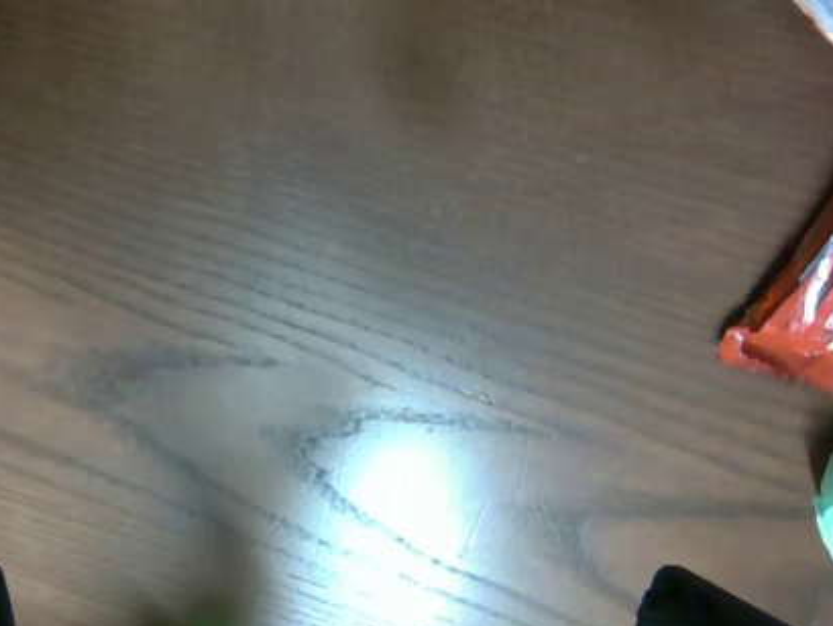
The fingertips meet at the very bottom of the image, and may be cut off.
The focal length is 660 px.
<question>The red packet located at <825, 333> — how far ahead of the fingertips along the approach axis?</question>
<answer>12 centimeters</answer>
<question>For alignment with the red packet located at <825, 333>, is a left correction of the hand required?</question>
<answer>no</answer>
